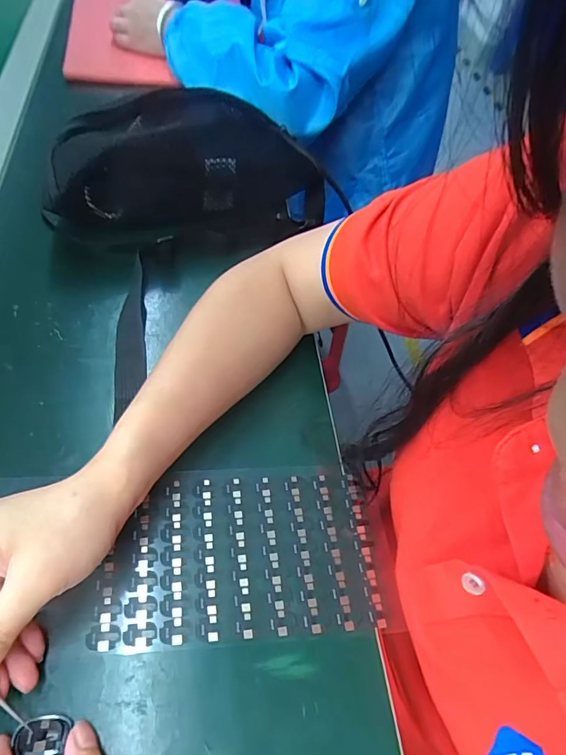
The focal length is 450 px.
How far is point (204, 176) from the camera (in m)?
0.40
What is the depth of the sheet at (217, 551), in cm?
29.5
